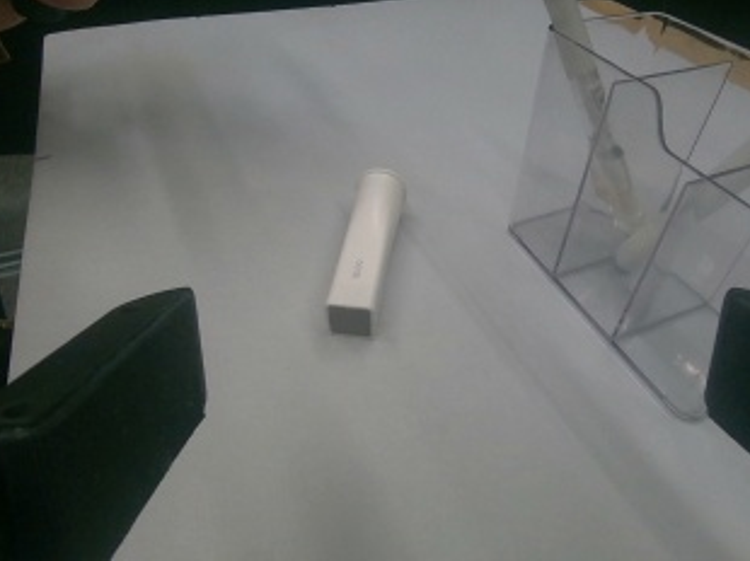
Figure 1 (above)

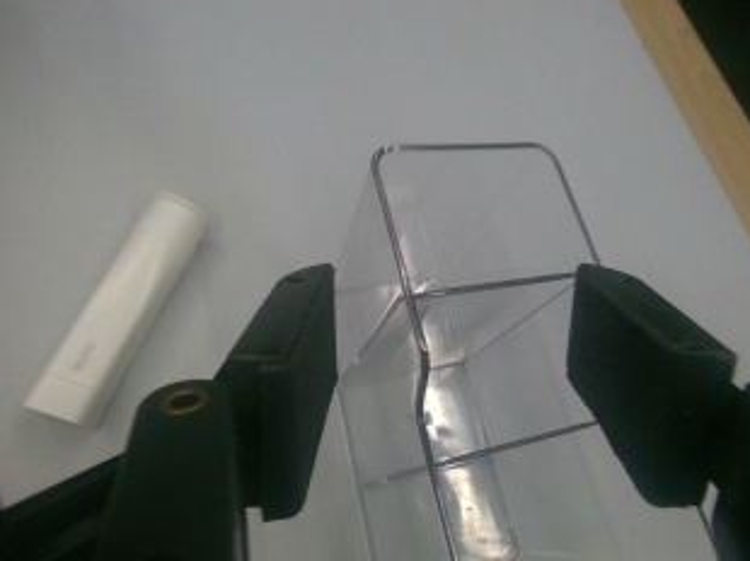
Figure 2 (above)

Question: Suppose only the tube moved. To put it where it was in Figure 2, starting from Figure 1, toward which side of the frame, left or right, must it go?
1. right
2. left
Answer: 2.

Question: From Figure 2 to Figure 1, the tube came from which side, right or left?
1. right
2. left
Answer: 2.

